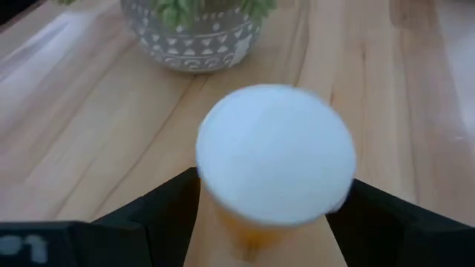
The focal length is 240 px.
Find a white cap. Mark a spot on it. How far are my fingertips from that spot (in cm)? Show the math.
Where the fingertips would meet: pixel (261, 177), depth ≈ 11.0 cm
White cap: pixel (276, 158), depth ≈ 6.6 cm
Forward = object depth - fingertip depth = 6.6 - 11.0 = -4.4 cm
Right of the fingertips ≈ 0.0 cm
Down from the fingertips ≈ -1.3 cm
Total distance = √(forward² + right² + down²) = √((-4.4)² + 0.0² + (-1.3)²) = 4.6 cm
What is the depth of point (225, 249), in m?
0.114
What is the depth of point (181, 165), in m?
0.136
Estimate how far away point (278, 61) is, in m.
0.185
